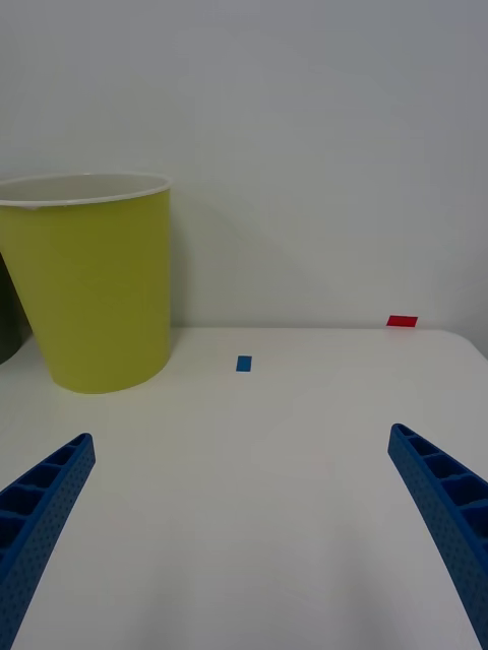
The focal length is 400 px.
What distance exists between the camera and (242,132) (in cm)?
50.3

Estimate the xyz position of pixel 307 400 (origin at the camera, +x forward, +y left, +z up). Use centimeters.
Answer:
(47.1, -8.0, -8.5)

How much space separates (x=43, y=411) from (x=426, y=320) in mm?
560

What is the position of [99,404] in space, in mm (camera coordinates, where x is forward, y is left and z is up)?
(466, 164, -90)

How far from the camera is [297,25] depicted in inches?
17.57

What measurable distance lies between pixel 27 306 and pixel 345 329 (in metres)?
0.443

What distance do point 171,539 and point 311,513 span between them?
11.8 centimetres

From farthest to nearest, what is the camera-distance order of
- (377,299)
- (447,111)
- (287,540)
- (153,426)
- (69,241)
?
(377,299) > (447,111) > (153,426) > (69,241) > (287,540)

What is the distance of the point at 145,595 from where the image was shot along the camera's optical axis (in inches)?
10.92

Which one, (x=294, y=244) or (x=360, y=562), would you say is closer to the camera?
(x=360, y=562)

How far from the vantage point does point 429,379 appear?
510 mm

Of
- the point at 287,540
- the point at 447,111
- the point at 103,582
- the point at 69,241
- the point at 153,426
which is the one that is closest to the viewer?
the point at 103,582

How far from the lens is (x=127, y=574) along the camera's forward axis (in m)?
0.290

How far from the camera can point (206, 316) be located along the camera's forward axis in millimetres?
639

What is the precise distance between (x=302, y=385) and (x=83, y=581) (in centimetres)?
30.7

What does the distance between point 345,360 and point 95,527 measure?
1.209 ft

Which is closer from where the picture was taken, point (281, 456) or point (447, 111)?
point (281, 456)

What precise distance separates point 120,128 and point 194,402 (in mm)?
358

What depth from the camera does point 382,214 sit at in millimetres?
550

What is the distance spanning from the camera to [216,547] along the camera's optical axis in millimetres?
309

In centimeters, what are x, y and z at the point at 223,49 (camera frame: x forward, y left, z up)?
(45.9, 1.9, 32.5)

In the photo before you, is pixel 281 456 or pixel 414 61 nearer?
pixel 281 456

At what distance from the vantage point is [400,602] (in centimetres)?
27.3
